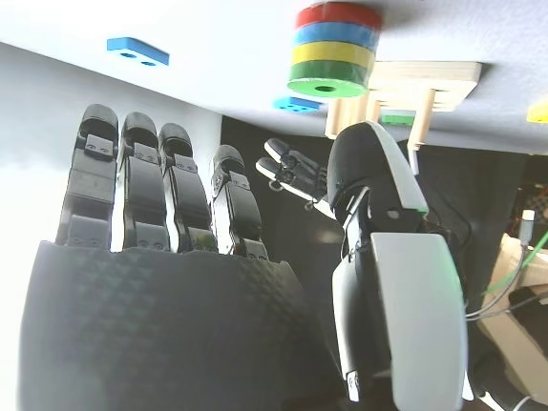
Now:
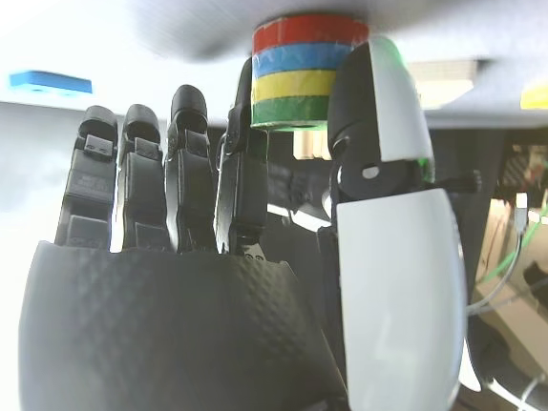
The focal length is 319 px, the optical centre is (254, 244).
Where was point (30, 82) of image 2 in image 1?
[124, 47]
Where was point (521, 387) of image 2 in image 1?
[513, 403]
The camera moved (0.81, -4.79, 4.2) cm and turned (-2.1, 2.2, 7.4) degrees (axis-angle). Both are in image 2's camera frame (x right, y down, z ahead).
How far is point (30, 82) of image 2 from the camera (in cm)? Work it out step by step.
Match in image 1: (124, 47)
Lens distortion: too large to triangulate
Depth by eye ≈ 18.8 cm
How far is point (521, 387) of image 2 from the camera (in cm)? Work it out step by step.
Match in image 1: (513, 403)
Lens distortion: too large to triangulate
Depth by eye ≈ 50.5 cm
